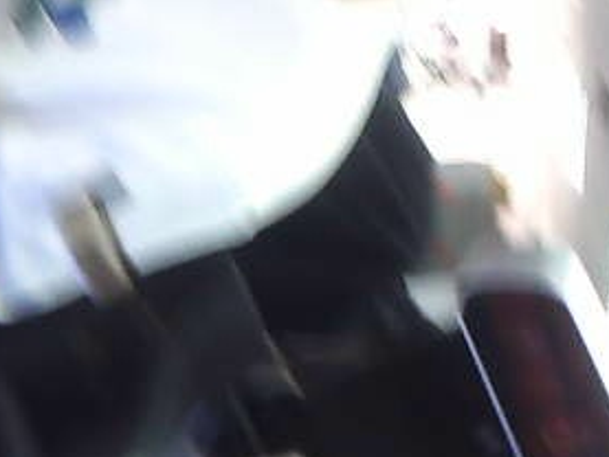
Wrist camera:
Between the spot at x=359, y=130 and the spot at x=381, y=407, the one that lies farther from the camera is the spot at x=359, y=130.
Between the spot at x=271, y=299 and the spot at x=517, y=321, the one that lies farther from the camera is the spot at x=271, y=299.
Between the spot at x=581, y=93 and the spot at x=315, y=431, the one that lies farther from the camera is the spot at x=581, y=93.
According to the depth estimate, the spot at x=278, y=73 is 72.9 cm from the camera.
